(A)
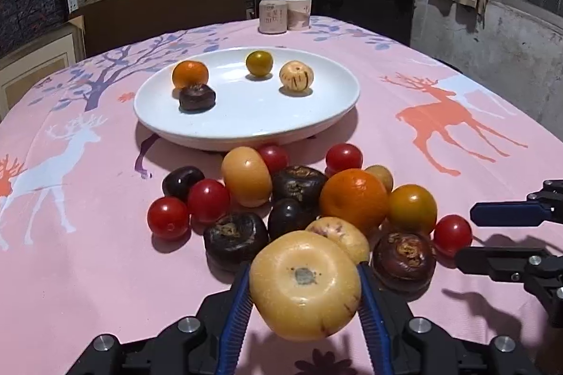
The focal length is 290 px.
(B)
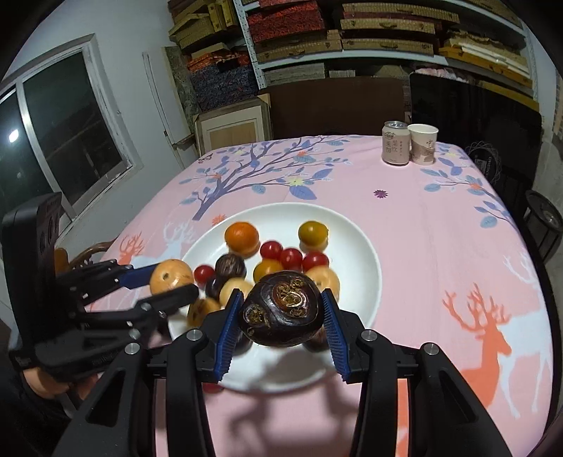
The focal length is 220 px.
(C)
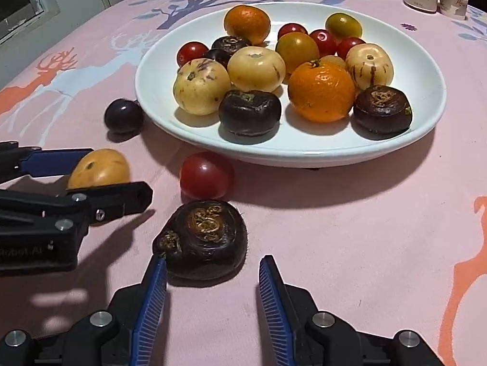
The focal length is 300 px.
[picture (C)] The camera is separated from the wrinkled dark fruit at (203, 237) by 13.6 cm.
